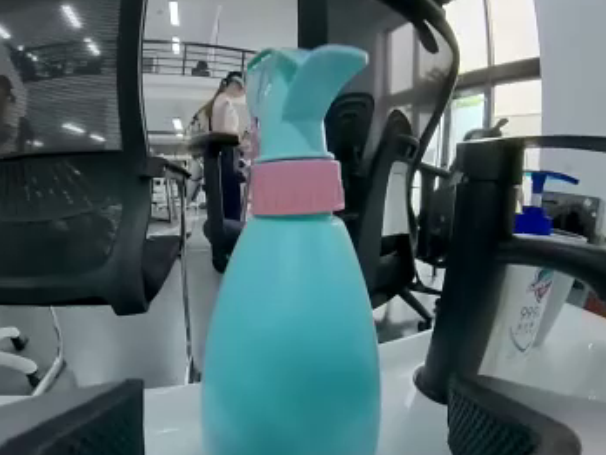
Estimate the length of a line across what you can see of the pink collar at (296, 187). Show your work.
True size ≈ 2.6 cm
Opposite edges: (252, 189), (341, 185)
Size in pixels = √((341 - 252)² + (189 - 185)²) = 89 px
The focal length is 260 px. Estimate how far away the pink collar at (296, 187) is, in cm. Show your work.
Depth = focal length · true size / size in pixels = 260 · 2.6 / 89 = 7.6 cm
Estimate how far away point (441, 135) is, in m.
4.26
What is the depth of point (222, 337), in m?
0.07
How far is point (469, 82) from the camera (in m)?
3.47
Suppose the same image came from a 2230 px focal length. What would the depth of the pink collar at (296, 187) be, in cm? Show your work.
Depth = focal length · true size / size in pixels = 2230 · 2.6 / 89 = 65.1 cm
